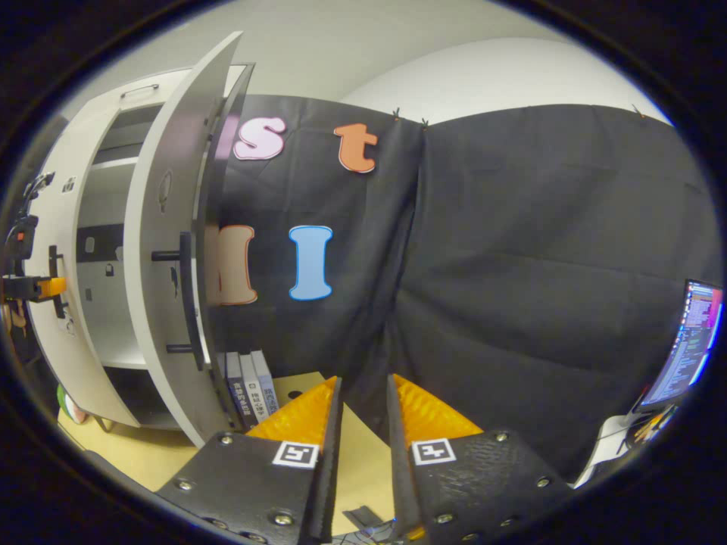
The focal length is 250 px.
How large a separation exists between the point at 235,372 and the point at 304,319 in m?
0.445

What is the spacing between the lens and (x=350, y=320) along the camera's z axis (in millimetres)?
960

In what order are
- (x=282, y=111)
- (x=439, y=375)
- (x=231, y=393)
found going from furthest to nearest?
(x=439, y=375), (x=282, y=111), (x=231, y=393)

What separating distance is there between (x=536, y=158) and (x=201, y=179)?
84.2 centimetres

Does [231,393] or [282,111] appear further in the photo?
[282,111]

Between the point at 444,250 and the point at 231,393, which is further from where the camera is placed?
the point at 444,250

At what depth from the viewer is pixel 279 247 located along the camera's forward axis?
768 mm

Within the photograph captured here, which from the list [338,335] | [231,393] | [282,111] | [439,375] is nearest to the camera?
[231,393]

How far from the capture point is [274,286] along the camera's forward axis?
2.589 ft

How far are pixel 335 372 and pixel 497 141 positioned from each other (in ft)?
4.088

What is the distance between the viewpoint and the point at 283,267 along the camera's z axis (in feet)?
2.595

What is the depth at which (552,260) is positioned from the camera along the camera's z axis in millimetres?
516

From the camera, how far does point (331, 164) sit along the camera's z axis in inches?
30.80

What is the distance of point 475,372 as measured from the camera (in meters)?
0.694

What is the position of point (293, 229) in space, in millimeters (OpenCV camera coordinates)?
(-234, -164, 777)

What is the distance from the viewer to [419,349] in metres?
0.914

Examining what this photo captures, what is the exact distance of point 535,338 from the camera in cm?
54.0

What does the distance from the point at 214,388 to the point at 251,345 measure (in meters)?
0.473

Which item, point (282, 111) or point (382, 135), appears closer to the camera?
point (282, 111)

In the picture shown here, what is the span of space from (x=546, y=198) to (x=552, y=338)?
0.447 m

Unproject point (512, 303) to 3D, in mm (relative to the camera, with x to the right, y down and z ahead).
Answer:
(440, 102, 614)

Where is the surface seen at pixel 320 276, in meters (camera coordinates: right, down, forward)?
(-0.154, 0.017, 0.862)

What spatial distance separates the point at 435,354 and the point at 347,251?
552mm
